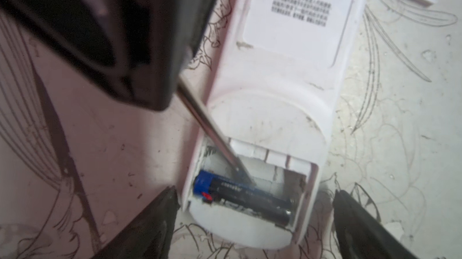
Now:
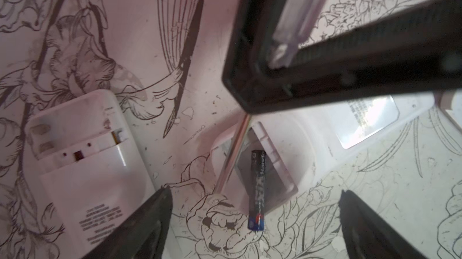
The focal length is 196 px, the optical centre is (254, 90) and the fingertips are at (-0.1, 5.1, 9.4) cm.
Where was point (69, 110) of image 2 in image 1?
out of view
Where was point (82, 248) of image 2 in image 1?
out of view
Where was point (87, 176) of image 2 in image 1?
out of view
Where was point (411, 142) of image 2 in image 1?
[388, 51]
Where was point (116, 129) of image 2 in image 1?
out of view
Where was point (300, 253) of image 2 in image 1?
out of view
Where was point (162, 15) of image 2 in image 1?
[6, 132]
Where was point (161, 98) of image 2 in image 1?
[67, 226]
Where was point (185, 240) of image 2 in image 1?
out of view
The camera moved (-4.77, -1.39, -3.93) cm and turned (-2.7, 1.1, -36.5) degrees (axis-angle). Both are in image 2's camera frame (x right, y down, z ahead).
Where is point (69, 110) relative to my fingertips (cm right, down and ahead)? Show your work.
In image 1: out of view, so can't triangulate
Estimated depth ≈ 12.4 cm
Right of the camera = (x − centre x) × depth / focal length = (69 − 254) × 12.4 / 196 = -11.7 cm
Down from the camera = (y − centre y) × depth / focal length = (110 − 90) × 12.4 / 196 = 1.3 cm
From the fingertips = (right, down, depth) − fingertips = (-11.7, 1.3, 12.4) − (-0.1, 5.1, 9.4) = (-11.6, -3.8, 3.0) cm
If I closed now, would that point be between the fingertips? no
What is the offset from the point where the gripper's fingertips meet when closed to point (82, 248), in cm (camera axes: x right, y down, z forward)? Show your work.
In image 1: out of view, so can't triangulate
Estimated depth ≈ 12.2 cm
Right of the camera ≈ -10.8 cm
Down from the camera ≈ 9.3 cm
From the fingertips = (right, down, depth) − fingertips = (-10.8, 9.3, 12.2) − (-0.1, 5.1, 9.4) = (-10.7, 4.2, 2.8) cm
If I closed now, would that point be between the fingertips? no
